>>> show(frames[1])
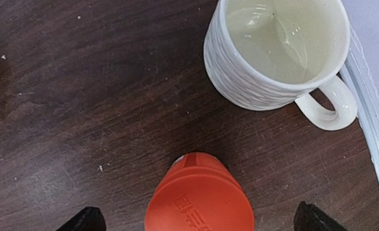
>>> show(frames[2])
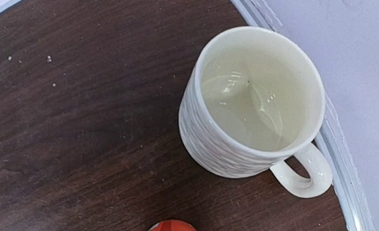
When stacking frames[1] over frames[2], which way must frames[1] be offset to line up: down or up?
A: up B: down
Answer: B: down
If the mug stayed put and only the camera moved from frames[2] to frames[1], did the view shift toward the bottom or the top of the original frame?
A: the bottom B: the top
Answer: A: the bottom
